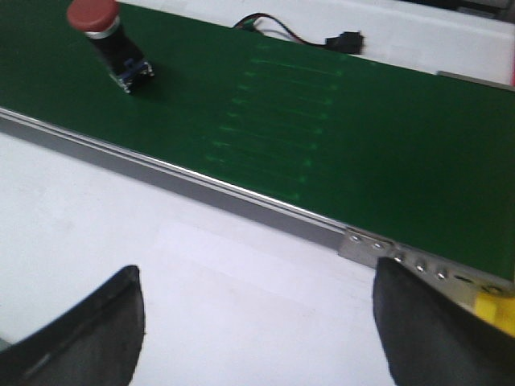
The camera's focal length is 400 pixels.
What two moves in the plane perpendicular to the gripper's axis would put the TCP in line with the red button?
left 4.5 inches and up 3.2 inches
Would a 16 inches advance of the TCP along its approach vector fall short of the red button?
no
